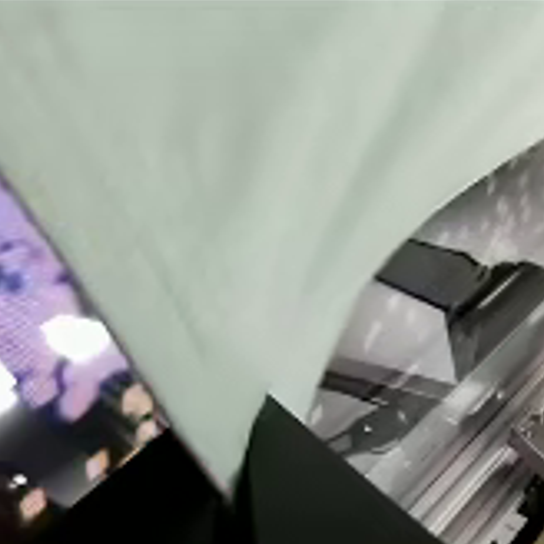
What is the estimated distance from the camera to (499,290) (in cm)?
47.9

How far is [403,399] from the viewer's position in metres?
0.433

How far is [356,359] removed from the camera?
1.212 feet

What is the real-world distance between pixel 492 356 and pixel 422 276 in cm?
15.7

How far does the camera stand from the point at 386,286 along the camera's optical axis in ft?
1.188

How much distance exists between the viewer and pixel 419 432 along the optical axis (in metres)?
0.475

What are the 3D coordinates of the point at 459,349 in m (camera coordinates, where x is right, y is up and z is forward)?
(0.109, -0.046, 0.469)

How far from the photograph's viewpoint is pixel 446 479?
55.4 centimetres

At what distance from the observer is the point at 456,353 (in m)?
0.466

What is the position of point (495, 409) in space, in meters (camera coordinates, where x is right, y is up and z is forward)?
(0.165, -0.102, 0.596)

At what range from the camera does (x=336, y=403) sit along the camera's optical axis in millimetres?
371

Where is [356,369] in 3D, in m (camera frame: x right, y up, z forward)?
(0.039, -0.046, 0.374)

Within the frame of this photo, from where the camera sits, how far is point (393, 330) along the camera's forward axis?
387 millimetres
